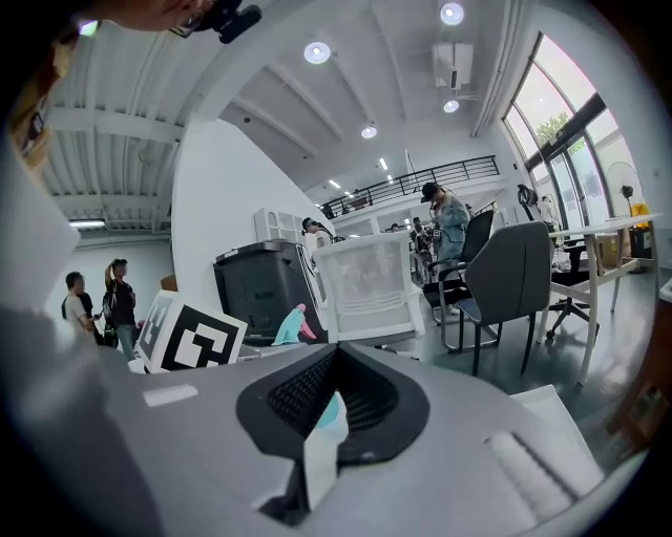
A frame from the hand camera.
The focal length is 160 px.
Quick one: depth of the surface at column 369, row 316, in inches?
I'd say 29.9 in.
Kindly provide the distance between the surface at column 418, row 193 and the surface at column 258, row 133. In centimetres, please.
The distance is about 560.2 cm.
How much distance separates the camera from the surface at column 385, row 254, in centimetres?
Somewhere near 67.8 cm.
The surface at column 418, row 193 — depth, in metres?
4.542 m, roughly.
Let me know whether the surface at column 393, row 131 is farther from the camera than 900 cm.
No
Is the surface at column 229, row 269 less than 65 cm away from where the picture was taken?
No
